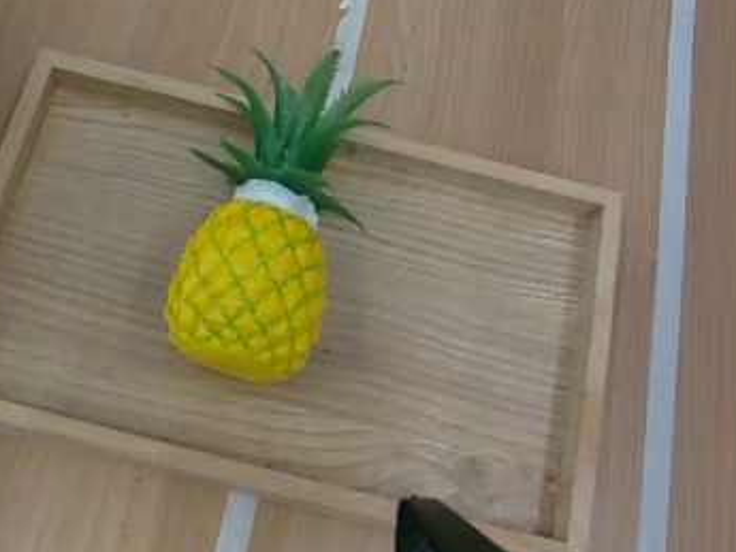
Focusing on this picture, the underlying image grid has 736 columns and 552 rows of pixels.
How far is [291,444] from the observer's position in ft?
1.06

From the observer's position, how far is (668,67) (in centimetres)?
43.1

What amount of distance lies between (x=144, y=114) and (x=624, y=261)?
22.4 centimetres

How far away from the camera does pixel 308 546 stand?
0.32 meters

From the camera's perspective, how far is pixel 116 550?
0.993ft

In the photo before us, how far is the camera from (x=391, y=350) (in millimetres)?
344

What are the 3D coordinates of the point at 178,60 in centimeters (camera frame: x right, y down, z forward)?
(-8.9, -10.1, 38.2)

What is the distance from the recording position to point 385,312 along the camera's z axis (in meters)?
0.35

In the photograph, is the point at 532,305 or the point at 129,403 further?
the point at 532,305

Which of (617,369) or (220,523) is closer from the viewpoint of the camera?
(220,523)

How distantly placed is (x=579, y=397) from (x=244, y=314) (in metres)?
0.14

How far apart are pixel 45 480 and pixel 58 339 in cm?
5.6

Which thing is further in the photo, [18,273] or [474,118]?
[474,118]

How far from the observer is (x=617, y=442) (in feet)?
1.17

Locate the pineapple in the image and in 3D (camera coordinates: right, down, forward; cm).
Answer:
[248, 288], at (-4.1, 0.4, 28.1)

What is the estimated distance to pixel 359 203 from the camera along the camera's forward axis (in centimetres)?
36.4

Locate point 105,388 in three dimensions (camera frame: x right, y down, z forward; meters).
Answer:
(-0.104, 0.045, 0.315)

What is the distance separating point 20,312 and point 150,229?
6.4 centimetres
